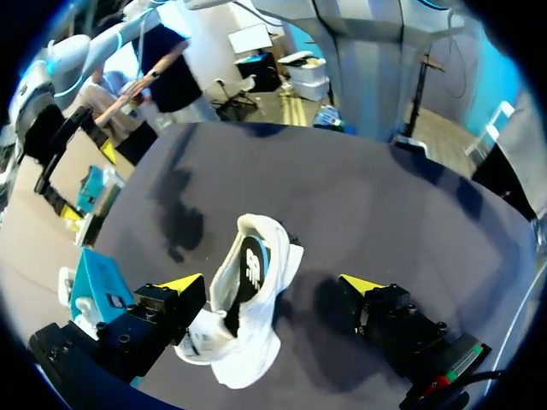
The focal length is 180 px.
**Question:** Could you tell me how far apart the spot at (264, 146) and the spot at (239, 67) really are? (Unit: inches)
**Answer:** about 90.3 inches

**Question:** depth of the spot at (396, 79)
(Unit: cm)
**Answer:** about 39.0 centimetres

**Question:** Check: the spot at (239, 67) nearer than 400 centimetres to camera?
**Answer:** yes

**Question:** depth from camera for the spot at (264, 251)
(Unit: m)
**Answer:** about 0.219 metres

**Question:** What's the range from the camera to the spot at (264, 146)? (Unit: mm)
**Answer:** about 449 millimetres

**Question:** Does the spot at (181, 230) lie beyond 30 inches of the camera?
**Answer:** no

